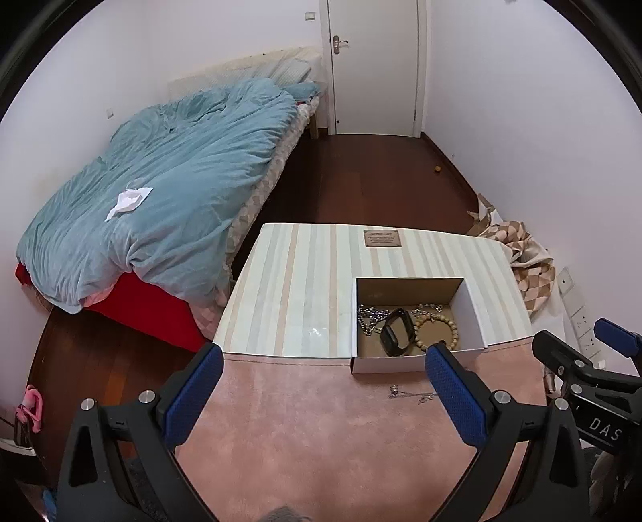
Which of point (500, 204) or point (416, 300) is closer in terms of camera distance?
point (416, 300)

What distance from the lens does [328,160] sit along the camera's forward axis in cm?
176.0

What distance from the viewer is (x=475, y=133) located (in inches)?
44.46

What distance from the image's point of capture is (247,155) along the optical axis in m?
0.608

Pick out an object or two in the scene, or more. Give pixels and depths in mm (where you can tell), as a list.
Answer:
- blue duvet (161, 193): 406 mm
- thin silver chain (395, 390)
- open white cardboard box (393, 364): 290 mm

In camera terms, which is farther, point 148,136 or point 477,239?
point 148,136

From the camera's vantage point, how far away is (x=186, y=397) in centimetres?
7.0

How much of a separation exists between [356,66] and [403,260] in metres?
2.142

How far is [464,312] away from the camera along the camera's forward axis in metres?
0.327

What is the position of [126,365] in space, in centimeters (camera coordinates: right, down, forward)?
(-83.3, 39.5, 74.7)

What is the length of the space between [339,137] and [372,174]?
838mm

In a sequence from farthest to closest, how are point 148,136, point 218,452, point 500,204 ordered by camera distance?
point 148,136
point 500,204
point 218,452

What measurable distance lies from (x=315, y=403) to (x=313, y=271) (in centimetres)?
23.6

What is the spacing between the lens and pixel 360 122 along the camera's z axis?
2.066 m

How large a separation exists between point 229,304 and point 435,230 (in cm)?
111.6

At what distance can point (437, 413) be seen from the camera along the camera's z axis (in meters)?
0.273

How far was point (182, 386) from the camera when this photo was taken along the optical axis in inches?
2.87

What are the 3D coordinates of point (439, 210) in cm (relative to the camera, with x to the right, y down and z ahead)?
(68.6, -36.0, 129.6)
